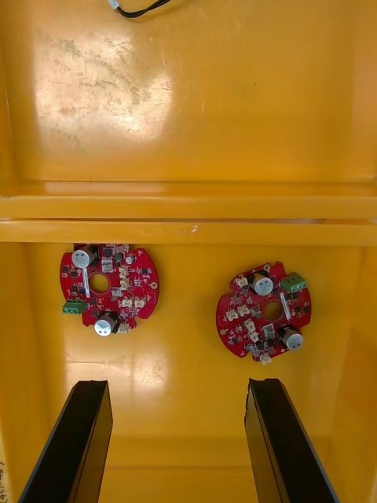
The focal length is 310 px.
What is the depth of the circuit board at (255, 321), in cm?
28.4
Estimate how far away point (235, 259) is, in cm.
27.5
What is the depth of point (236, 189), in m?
0.24
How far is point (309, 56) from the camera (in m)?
0.23
